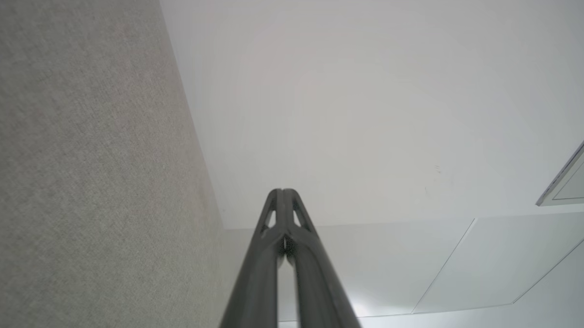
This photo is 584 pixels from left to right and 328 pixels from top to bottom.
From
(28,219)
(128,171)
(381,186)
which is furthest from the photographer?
(381,186)

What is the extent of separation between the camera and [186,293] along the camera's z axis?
1.096ft

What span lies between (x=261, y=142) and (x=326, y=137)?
178 mm

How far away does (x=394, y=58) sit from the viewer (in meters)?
0.506

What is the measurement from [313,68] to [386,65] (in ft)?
0.520

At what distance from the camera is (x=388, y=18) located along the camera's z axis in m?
0.464

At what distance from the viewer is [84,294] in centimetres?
16.6

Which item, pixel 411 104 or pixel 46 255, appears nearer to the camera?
pixel 46 255

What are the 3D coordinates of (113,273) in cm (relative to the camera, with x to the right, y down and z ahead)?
(-15.2, 9.4, 19.4)

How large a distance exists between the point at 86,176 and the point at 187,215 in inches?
7.72

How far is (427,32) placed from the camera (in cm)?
46.4

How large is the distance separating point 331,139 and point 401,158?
0.673 ft

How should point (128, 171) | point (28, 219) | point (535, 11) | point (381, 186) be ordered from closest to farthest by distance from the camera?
1. point (28, 219)
2. point (128, 171)
3. point (535, 11)
4. point (381, 186)

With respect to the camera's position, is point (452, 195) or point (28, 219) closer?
point (28, 219)

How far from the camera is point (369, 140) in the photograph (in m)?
0.638

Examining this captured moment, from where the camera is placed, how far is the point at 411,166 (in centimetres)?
68.6

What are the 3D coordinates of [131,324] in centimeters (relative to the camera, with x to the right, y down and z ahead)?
(-15.2, 15.2, 21.6)

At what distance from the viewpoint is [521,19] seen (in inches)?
18.01

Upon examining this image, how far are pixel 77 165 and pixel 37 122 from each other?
0.129 ft

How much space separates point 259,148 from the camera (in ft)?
2.206

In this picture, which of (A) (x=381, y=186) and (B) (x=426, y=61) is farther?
(A) (x=381, y=186)

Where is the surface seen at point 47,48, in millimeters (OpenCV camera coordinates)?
(-158, -75, 140)
